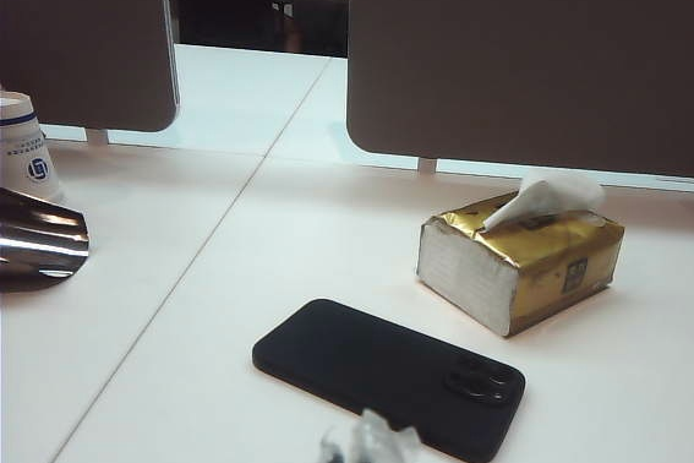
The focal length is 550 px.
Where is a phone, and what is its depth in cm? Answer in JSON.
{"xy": [389, 377], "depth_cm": 33.5}
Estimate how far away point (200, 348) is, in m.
0.361
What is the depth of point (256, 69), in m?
1.167
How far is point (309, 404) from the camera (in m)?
0.324
